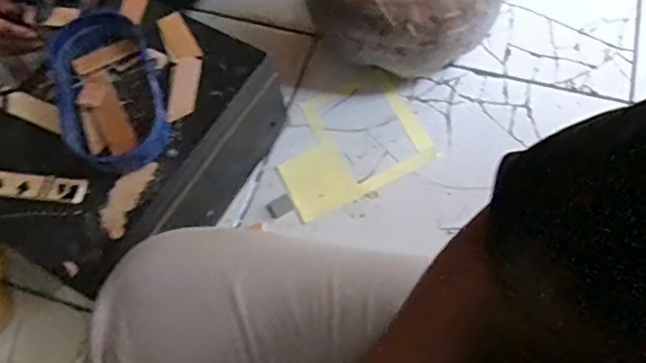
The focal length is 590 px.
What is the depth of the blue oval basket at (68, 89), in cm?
55.8
